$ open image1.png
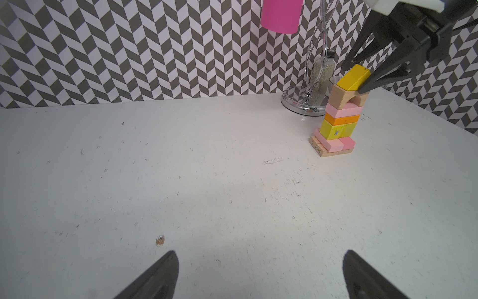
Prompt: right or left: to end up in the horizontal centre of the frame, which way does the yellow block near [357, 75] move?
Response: Left

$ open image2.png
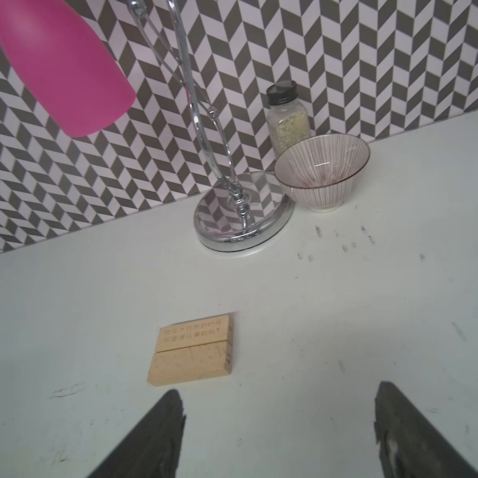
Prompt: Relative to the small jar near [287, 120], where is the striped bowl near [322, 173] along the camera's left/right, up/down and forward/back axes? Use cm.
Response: Right 4.8 centimetres, down 6.5 centimetres, forward 1.1 centimetres

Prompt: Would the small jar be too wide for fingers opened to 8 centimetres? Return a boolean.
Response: False

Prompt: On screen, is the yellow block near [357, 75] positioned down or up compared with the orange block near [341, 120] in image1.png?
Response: Up

